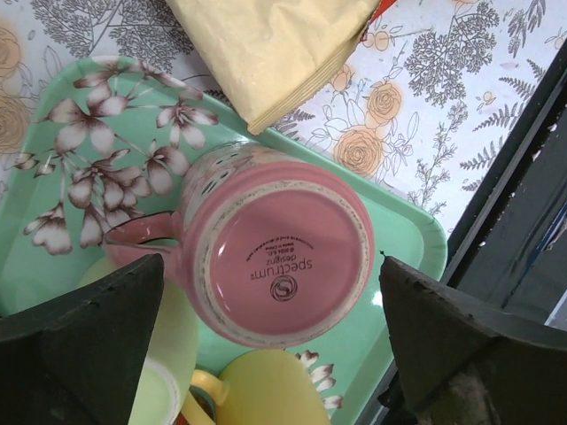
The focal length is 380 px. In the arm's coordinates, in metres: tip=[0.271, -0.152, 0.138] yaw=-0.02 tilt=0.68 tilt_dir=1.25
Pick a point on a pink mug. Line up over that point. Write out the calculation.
Pink mug: at (283, 257)
Where the gripper would land: (264, 257)
Error right in the image ~ 0.008 m
Error up in the image ~ -0.001 m
Image right, in the arm's axes = (cos(yaw), sin(yaw)) = (cos(-0.02), sin(-0.02)) = (1.000, -0.020)
Image up, in the arm's axes = (-sin(yaw), cos(yaw)) = (0.020, 1.000)
Move = error right * image right + error up * image up = 0.008 * (1.000, -0.020) + (-0.001) * (0.020, 1.000) = (0.008, -0.001) m
New position = tip + move = (0.271, -0.152) + (0.008, -0.001) = (0.279, -0.153) m
Length of the move = sqrt(0.008**2 + (-0.001)**2) = 0.008 m
Lined up before the move (within 0.02 m)? 0.008 < 0.02, so yes
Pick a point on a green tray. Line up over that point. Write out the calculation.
Green tray: at (407, 235)
Where the gripper would land: (264, 257)
Error right in the image ~ 0.144 m
Error up in the image ~ -0.032 m (measured in the arm's xy plane; from this camera angle, the point appears above the landing spot)
Image right, in the arm's axes = (cos(yaw), sin(yaw)) = (cos(-0.02), sin(-0.02)) = (1.000, -0.020)
Image up, in the arm's axes = (-sin(yaw), cos(yaw)) = (0.020, 1.000)
Move = error right * image right + error up * image up = 0.144 * (1.000, -0.020) + (-0.032) * (0.020, 1.000) = (0.143, -0.035) m
New position = tip + move = (0.271, -0.152) + (0.143, -0.035) = (0.414, -0.187) m
Length of the move = sqrt(0.143**2 + (-0.035)**2) = 0.147 m
Lined up before the move (within 0.02 m)? 0.147 >= 0.02, so no
